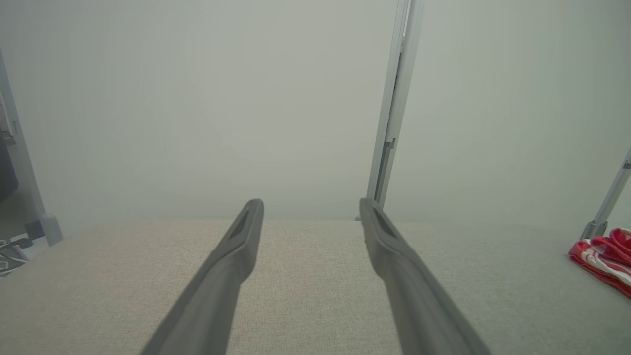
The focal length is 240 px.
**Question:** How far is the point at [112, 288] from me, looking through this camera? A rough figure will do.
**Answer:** Somewhere near 28 centimeters.

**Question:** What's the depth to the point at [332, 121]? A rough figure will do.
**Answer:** I'd say 70 centimeters.

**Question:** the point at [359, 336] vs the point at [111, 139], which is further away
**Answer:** The point at [111, 139], I'd say.

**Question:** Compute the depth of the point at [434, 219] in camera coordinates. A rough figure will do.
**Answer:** That's 87 centimeters.

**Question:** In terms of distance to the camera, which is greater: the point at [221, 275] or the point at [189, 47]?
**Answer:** The point at [189, 47] is further away.

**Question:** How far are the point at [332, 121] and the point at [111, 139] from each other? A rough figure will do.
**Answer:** Approximately 59 centimeters.

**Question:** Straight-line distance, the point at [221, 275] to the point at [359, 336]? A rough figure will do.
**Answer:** I'd say 23 centimeters.

